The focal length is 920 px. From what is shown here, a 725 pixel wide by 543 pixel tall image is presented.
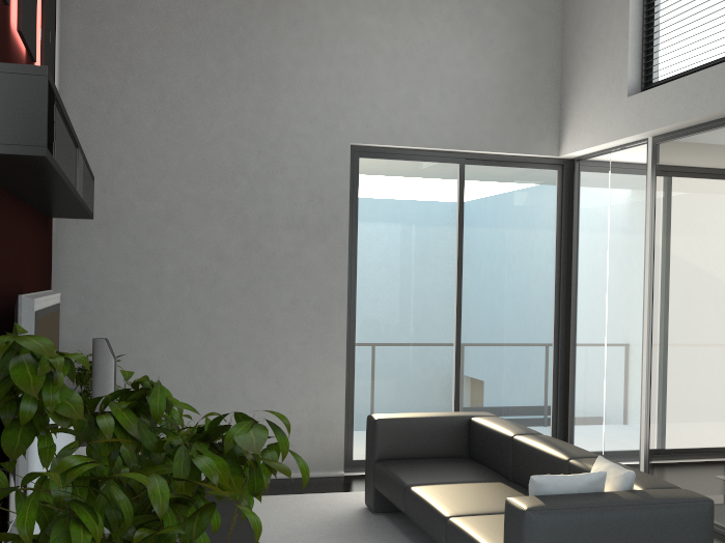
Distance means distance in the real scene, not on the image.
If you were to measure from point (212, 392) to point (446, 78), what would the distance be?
126 inches

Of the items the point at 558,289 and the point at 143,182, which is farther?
the point at 558,289

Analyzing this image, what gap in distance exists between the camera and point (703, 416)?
19.8ft

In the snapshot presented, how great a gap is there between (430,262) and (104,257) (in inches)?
103

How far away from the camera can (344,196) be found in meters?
7.47

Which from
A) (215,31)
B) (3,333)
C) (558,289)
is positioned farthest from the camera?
(558,289)

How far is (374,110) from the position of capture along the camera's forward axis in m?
7.54

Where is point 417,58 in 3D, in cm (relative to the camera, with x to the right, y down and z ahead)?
(46, -176, 763)

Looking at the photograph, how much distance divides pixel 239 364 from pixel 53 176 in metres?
3.66

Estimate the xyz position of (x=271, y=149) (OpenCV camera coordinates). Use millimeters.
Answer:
(-718, -962, 7336)

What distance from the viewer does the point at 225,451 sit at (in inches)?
50.0

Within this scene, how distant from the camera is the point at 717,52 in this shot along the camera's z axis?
602cm

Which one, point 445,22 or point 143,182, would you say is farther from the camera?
point 445,22

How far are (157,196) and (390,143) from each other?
6.27 feet

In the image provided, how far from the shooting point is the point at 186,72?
718cm

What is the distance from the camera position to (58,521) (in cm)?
101

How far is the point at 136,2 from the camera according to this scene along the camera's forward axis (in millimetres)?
7101

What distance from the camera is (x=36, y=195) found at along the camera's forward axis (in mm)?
4703

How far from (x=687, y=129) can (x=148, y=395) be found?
5.64 metres

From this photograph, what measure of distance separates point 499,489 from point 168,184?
353 cm

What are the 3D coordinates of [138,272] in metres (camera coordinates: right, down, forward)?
(-1.70, 0.01, 7.09)

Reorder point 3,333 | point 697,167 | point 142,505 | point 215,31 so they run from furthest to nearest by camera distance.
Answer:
1. point 215,31
2. point 697,167
3. point 3,333
4. point 142,505

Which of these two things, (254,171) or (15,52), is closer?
(15,52)
